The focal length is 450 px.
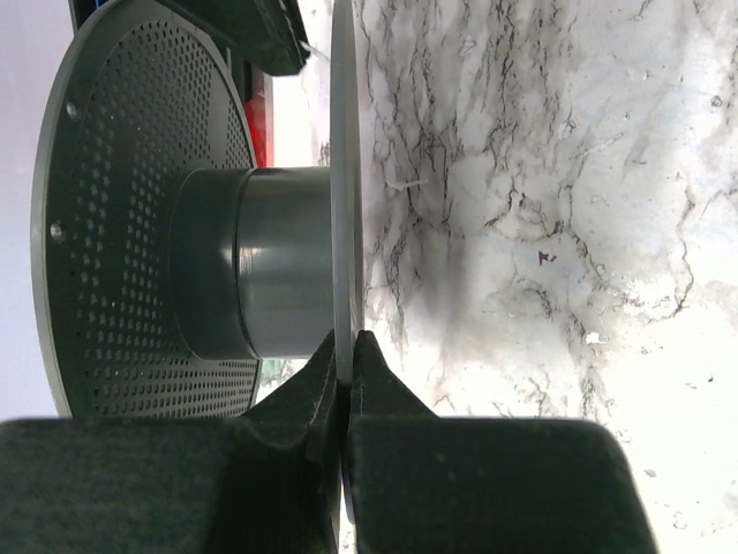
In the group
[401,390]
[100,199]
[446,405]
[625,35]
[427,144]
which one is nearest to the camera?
[401,390]

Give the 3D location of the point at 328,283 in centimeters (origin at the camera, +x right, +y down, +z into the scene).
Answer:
(-1.6, 0.0, 15.9)

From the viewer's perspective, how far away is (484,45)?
225 mm

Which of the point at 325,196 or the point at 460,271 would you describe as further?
the point at 460,271

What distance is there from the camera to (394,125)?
0.903ft

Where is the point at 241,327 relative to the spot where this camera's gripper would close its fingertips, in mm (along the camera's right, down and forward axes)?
(-41, -3, 16)

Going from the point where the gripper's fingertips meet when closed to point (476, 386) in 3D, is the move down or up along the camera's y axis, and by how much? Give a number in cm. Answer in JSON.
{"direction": "down", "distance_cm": 4.5}

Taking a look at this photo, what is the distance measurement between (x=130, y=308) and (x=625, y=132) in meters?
0.202

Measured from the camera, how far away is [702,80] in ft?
0.560

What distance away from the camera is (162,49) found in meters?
0.141

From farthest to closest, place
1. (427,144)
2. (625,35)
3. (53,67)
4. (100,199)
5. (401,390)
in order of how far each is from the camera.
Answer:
(53,67) → (427,144) → (625,35) → (100,199) → (401,390)

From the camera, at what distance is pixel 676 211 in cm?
18.7

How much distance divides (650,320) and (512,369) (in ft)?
0.261

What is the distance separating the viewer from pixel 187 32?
0.158m

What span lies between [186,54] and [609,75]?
0.170m

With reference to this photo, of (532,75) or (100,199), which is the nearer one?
(100,199)

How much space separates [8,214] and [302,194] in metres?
0.507

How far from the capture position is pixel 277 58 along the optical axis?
14.7cm

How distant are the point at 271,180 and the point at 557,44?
0.144 metres

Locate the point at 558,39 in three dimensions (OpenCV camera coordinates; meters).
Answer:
(0.084, -0.109, 0.201)

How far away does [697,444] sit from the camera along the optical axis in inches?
7.97

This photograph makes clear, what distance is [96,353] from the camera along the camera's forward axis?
0.372 ft

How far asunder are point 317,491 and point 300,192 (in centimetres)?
12.4

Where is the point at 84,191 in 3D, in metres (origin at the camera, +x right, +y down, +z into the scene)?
(-0.069, -0.022, 0.107)

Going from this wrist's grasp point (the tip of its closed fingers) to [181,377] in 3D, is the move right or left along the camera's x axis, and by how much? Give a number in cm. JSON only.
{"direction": "left", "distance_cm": 6.0}

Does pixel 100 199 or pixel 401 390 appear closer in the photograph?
pixel 401 390

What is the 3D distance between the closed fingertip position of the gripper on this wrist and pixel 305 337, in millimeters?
28
